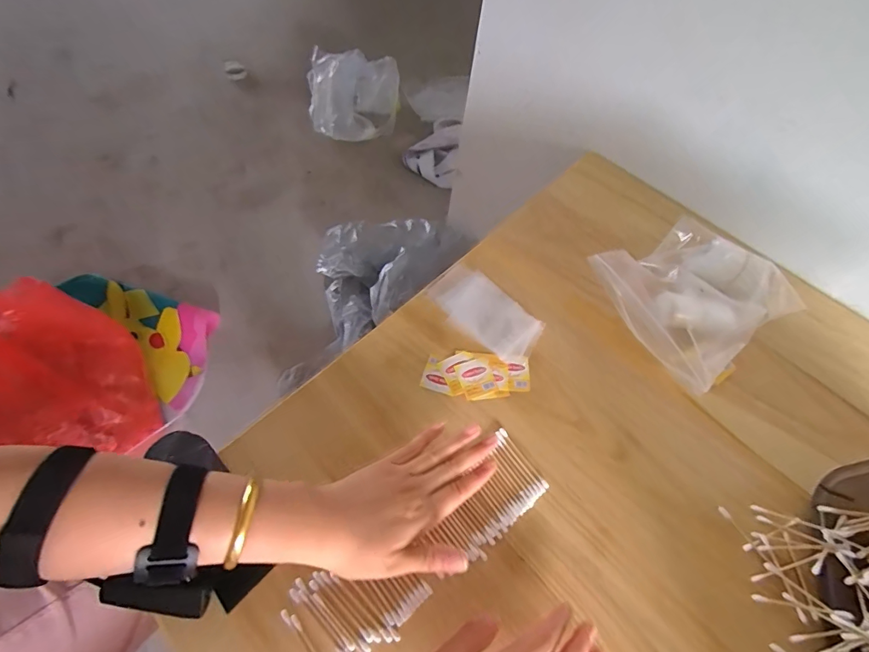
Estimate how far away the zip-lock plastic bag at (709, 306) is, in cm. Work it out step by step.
Opposite edges: (592, 255), (708, 390)
True size ≈ 21.2 cm
Size in the image = √((708 − 592)² + (390 − 255)²) = 178 px
Focal length ≈ 430 px
Distance = focal length × true size ÷ size in the image = 430 × 21.2 ÷ 178 = 51.2 cm
